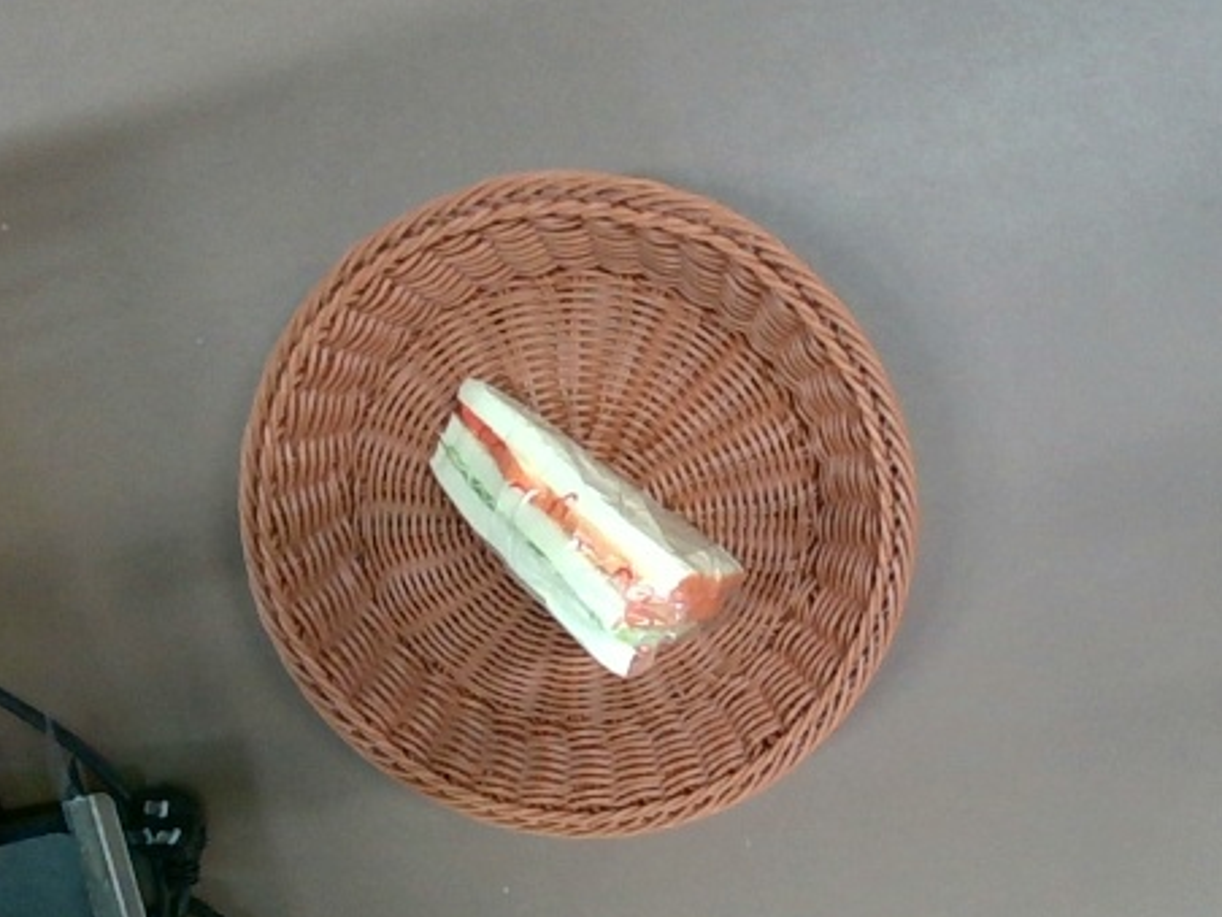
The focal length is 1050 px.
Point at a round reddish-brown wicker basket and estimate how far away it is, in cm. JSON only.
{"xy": [341, 631], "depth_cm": 49.0}
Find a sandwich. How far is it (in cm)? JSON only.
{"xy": [585, 531], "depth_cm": 40.8}
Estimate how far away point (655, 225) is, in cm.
41.4
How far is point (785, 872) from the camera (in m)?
0.568
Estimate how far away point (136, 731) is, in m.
0.541
